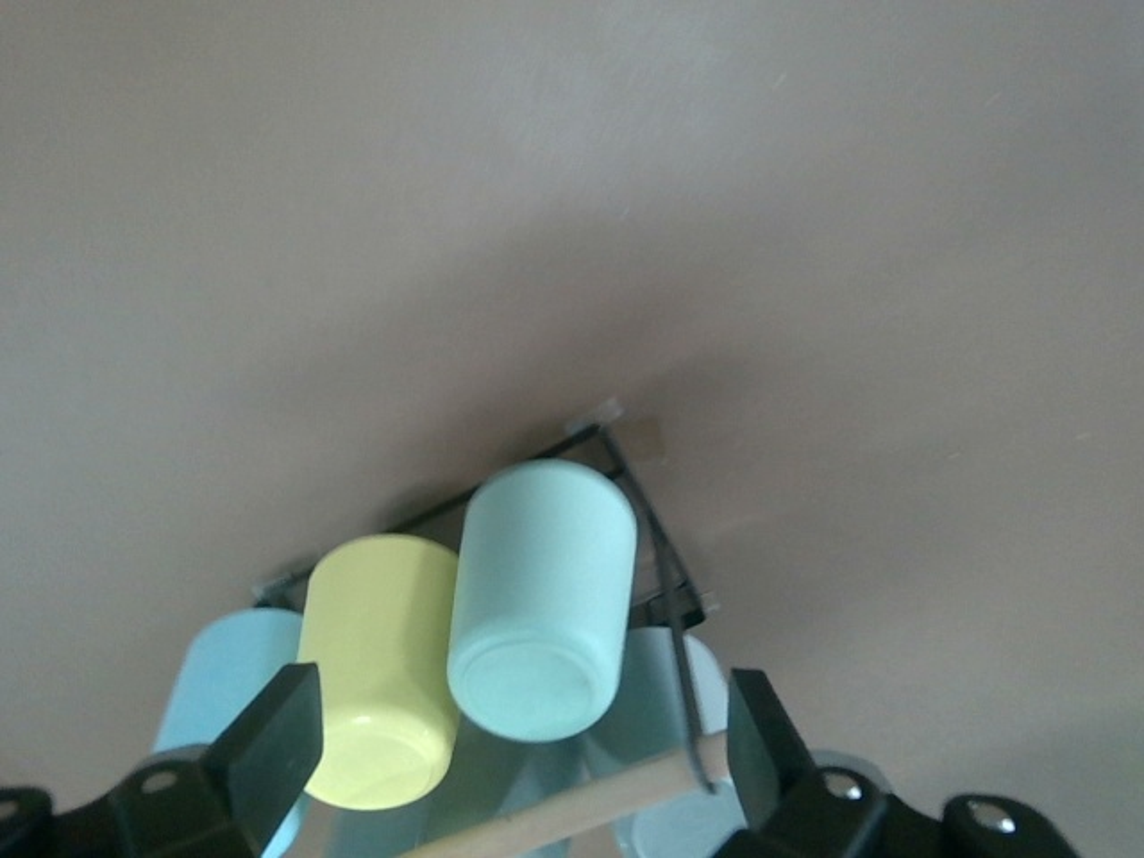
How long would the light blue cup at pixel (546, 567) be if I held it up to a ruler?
102 mm
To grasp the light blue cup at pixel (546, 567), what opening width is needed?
62 mm
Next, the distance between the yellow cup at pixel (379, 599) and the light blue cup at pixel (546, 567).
71 mm
